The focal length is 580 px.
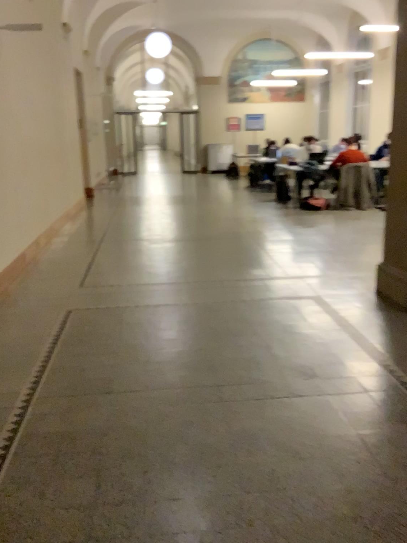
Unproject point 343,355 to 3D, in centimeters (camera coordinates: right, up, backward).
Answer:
(88, -53, -363)

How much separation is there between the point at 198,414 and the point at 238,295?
6.91 feet

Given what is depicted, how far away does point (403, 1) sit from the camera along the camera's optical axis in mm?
4176

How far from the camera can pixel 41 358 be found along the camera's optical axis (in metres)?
3.71

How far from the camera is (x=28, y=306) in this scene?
4.77 meters

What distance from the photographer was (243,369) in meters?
3.48

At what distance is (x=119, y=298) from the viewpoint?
4.92 meters

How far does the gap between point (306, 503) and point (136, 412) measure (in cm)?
107

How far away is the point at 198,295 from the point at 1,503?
288 centimetres

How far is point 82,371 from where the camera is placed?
349 centimetres

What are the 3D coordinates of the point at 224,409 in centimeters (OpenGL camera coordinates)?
(11, -71, -298)

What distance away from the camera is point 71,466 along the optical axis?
2.50 meters

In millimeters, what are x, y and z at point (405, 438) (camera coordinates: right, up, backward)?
(934, -774, -2650)

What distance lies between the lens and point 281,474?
241 cm

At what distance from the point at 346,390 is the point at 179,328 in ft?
4.75

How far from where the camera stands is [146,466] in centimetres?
249
